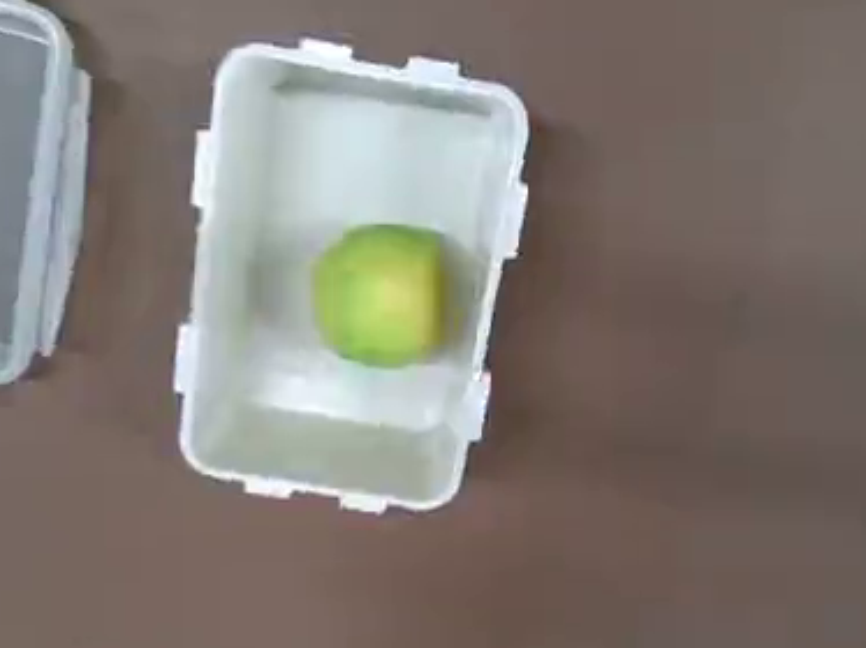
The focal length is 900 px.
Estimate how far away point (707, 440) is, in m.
0.580
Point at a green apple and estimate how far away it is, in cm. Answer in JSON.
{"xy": [383, 297], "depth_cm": 48.3}
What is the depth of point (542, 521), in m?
0.596
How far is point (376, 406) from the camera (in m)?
0.570
